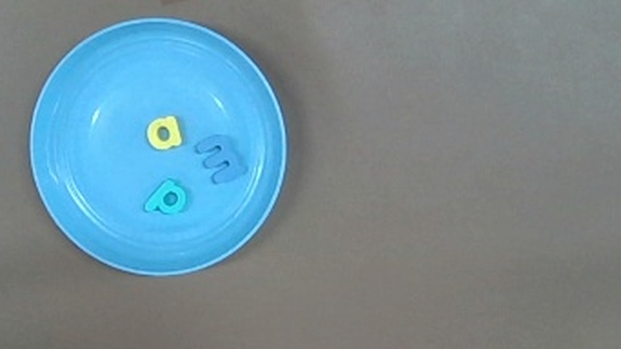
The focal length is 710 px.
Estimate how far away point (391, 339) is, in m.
0.586
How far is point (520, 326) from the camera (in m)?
0.582
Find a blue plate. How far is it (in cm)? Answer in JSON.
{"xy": [149, 204], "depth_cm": 56.4}
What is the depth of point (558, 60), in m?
0.548
